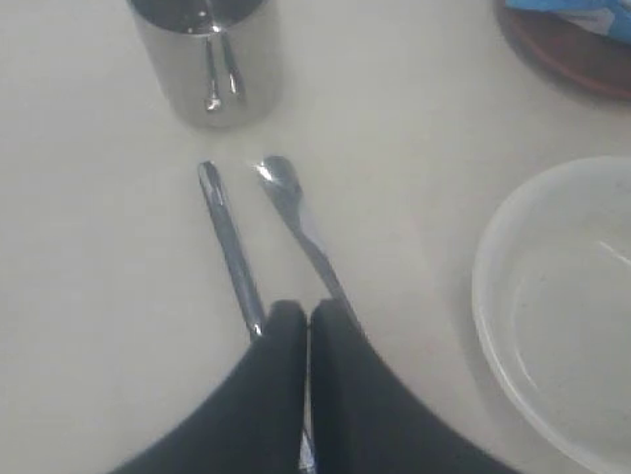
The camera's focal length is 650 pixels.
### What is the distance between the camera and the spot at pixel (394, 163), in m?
0.343 m from the camera.

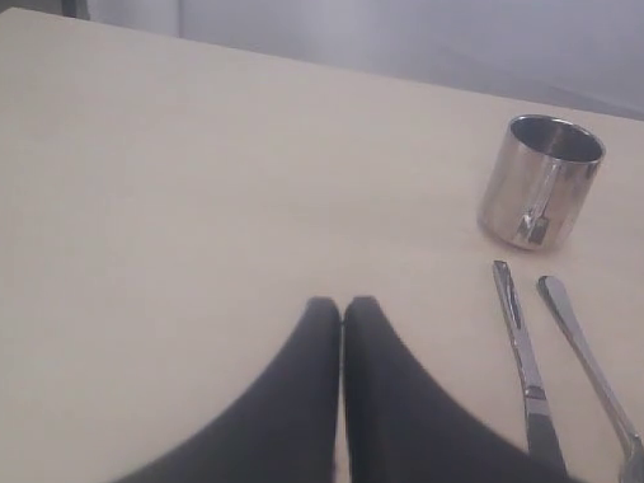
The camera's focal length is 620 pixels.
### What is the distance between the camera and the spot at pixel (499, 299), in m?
0.390 m from the camera.

